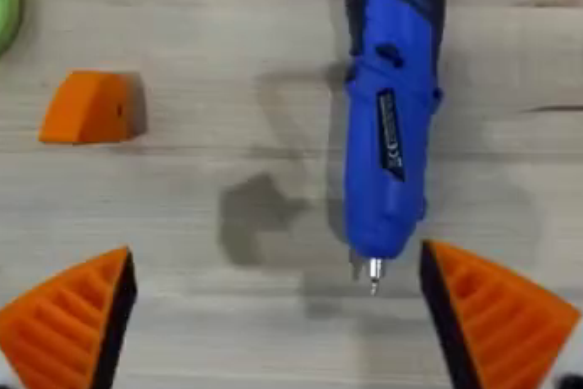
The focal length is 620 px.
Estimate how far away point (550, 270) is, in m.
0.386
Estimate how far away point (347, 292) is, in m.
0.396
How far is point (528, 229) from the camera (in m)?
0.383
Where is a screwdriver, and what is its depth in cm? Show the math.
Pixel: (391, 86)
Opposite edges: (347, 106), (436, 108)
Apparent size = sqrt((436 - 347)^2 + (108 - 106)^2) = 89 px
True size ≈ 5.0 cm
Depth = focal length * true size / apparent size = 620 * 5.0 / 89 = 34.8 cm
